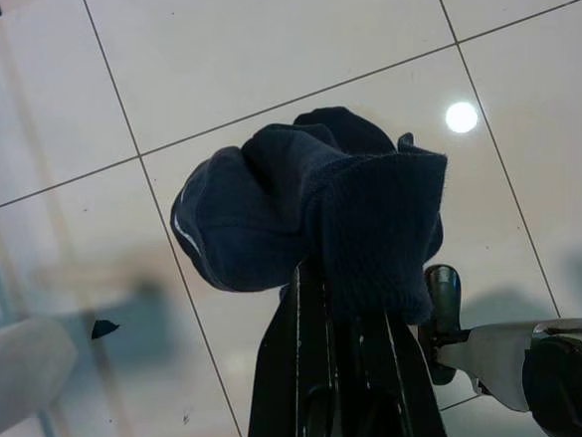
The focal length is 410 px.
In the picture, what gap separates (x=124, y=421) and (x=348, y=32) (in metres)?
0.76

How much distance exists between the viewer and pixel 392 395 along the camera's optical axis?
0.209 feet

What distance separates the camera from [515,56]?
0.69m

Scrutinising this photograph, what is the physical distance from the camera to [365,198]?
81mm

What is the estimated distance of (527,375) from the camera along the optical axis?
1.208 feet

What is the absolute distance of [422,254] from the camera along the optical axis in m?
0.08

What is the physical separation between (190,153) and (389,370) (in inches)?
26.52

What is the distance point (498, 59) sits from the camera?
688mm

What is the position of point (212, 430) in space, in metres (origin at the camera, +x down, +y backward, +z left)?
(0.358, -0.698, 0.133)

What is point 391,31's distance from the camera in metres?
0.69

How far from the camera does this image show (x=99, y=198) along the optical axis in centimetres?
69.8

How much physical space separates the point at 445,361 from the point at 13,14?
2.946 feet

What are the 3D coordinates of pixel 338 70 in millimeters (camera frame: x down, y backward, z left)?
(-254, -689, -82)

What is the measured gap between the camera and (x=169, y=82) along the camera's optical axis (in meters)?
0.70

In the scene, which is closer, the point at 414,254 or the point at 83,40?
the point at 414,254

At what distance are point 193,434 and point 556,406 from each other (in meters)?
0.57

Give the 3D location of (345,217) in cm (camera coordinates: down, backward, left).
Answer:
(0.0, -8.0, -1.1)

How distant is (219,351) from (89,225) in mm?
306

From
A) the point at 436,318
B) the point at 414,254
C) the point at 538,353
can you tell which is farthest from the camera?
the point at 436,318

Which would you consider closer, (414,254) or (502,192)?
(414,254)

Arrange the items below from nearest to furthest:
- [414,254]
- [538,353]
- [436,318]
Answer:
[414,254] → [538,353] → [436,318]

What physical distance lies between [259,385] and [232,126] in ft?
2.18

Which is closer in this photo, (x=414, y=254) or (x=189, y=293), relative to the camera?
(x=414, y=254)
